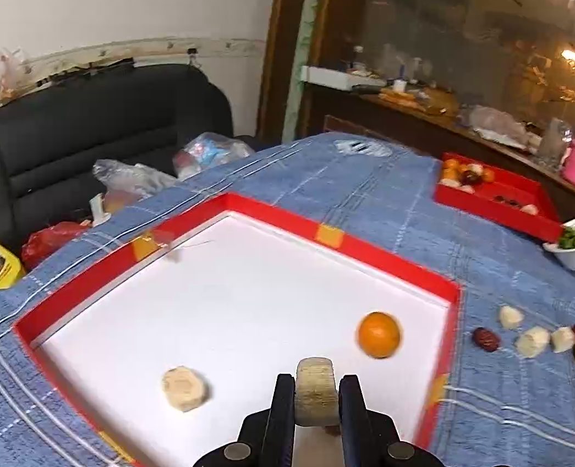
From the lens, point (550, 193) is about 698 mm away.
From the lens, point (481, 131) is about 835 mm away.
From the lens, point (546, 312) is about 308 mm away.
